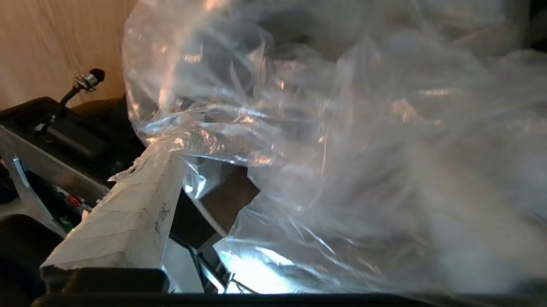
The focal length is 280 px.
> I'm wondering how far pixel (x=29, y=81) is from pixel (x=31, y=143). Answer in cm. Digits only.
58.2
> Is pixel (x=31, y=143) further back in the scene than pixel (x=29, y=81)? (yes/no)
No
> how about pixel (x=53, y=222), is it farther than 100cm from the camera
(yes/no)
No
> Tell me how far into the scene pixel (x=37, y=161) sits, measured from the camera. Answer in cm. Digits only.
43.7
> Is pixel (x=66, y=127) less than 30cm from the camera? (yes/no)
No
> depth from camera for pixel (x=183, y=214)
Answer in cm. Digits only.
44.2
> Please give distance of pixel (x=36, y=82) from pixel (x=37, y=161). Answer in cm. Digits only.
53.3
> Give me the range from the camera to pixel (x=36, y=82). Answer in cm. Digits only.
80.2
